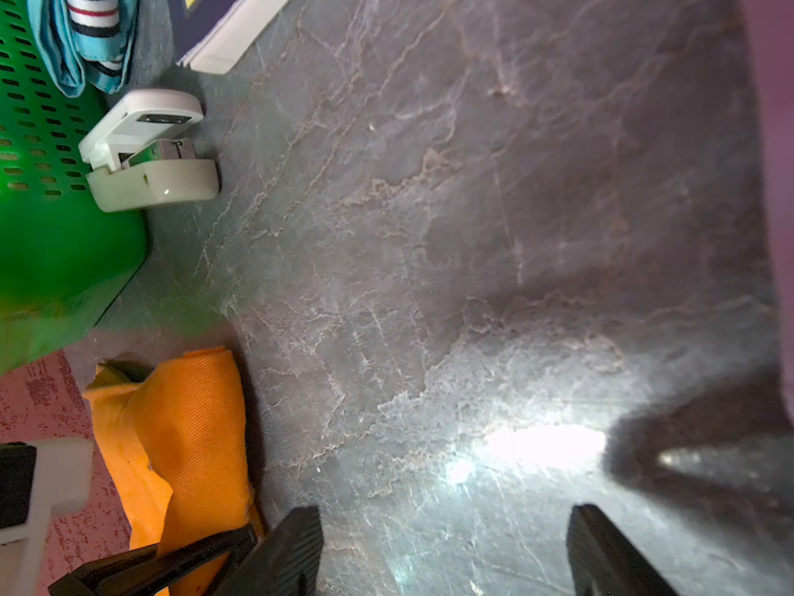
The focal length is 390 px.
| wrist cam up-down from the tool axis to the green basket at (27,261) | Up 1.9 cm |
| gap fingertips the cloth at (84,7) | 25.8 cm |
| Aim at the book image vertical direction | Up |
